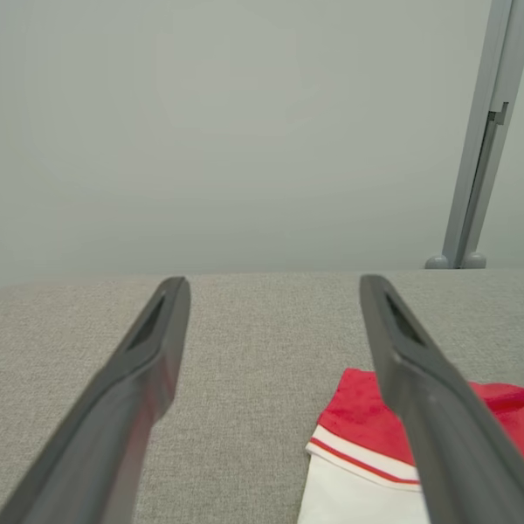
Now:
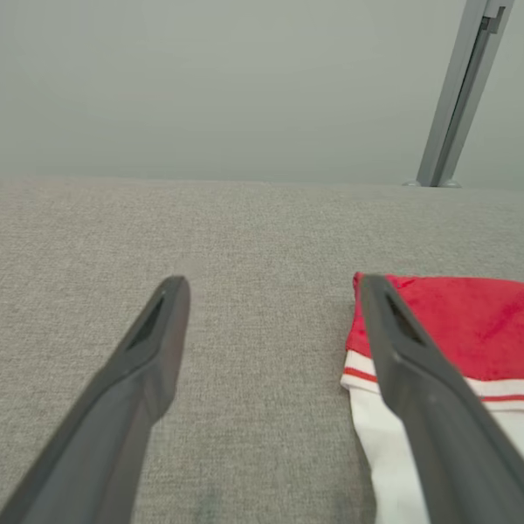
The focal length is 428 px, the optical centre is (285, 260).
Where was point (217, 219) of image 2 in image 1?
[269, 314]
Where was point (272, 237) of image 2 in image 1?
[317, 330]
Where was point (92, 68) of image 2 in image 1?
[150, 175]
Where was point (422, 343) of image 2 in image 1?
on the gripper
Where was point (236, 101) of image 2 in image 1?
[273, 195]
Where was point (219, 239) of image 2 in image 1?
[273, 333]
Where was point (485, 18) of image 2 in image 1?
[491, 112]
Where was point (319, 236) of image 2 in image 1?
[356, 327]
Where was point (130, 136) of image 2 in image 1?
[182, 229]
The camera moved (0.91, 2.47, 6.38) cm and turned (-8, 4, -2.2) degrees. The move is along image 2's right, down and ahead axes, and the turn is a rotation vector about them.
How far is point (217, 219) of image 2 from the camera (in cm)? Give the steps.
Match in image 1: (269, 314)
Lens distortion: small
Corrected for the turn = (269, 314) rotated by (8, -4, 2.2) degrees = (238, 253)
Shift in y = 253 - 219 = 34 px
Pixels from centre = 253 - 260 = -7 px
Depth = (focal length * move down - pixels from centre * move ahead) / shift = (428 * 2.47 - (-7) * 6.38) / 34 = (1057.16 - (-44.66)) / 34 = 1101.82 / 34 = 32.4 cm
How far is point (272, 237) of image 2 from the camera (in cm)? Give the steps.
Match in image 1: (317, 330)
Lens distortion: small
Corrected for the turn = (317, 330) rotated by (8, -4, 2.2) degrees = (285, 270)
Shift in y = 270 - 237 = 33 px
Pixels from centre = 270 - 260 = 10 px
Depth = (focal length * move down - pixels from centre * move ahead) / shift = (428 * 2.47 - 10 * 6.38) / 33 = (1057.16 - 63.8) / 33 = 993.36 / 33 = 30.1 cm
